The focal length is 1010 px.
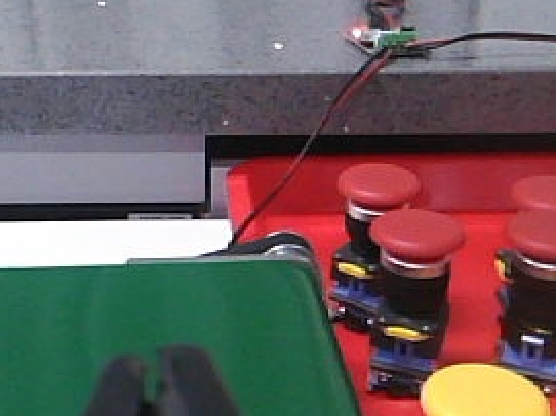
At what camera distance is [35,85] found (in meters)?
0.55

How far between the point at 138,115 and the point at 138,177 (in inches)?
1.98

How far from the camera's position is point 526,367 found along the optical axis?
17.67 inches

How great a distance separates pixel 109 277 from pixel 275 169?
0.711 ft

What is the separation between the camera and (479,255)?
57.7 cm

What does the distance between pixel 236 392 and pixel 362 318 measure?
0.550 ft

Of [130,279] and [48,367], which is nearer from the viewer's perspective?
[48,367]

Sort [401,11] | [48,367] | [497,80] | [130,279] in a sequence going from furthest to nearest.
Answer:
[401,11], [497,80], [130,279], [48,367]

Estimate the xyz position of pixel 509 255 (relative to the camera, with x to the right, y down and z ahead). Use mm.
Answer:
(102, 20, 471)

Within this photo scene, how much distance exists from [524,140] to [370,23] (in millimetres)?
113

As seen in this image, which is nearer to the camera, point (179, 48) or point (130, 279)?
point (130, 279)

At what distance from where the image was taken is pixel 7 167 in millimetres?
590

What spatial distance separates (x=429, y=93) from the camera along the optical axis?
0.58 m

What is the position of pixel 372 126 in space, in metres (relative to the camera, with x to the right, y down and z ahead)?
(0.053, -0.047, 0.583)

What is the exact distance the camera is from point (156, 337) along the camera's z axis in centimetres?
36.3

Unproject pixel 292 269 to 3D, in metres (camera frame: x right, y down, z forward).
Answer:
(0.006, 0.025, 0.412)

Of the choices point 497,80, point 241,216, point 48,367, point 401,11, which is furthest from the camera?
point 401,11

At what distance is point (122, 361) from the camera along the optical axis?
0.11 metres

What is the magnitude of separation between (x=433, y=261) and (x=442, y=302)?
0.079 ft

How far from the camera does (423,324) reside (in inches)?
17.11

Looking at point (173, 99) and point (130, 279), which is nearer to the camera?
point (130, 279)

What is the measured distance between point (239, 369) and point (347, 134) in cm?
26.0

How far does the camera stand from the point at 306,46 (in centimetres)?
61.5
